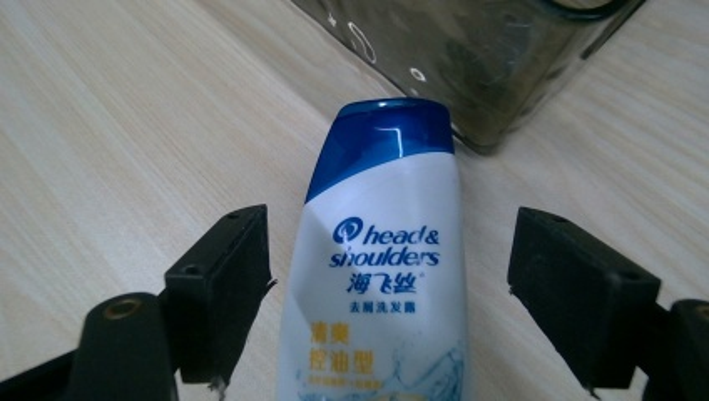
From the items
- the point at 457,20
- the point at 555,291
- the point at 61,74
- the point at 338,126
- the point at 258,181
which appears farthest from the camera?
the point at 61,74

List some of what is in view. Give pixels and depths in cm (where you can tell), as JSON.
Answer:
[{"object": "white shampoo bottle", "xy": [380, 276], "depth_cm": 10.6}, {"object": "smoky clear plastic bin", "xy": [485, 57]}]

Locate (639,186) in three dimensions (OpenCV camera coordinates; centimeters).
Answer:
(11.5, -0.6, 14.5)

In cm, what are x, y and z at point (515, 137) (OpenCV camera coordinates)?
(6.9, -2.7, 15.4)

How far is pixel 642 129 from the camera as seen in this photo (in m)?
0.152

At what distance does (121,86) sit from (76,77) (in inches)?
0.98

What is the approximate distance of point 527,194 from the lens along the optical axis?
0.482 feet

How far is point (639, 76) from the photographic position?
6.26 inches

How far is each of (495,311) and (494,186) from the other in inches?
1.94

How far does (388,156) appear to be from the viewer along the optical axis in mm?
117

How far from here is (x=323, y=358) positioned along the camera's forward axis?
0.104m

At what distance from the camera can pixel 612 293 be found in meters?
0.064

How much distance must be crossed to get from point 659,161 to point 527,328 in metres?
0.089

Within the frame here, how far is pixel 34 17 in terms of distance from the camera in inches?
7.46

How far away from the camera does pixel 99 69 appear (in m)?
0.178

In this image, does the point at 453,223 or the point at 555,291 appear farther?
the point at 453,223

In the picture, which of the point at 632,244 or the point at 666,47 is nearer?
the point at 632,244

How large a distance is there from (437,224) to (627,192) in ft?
0.301
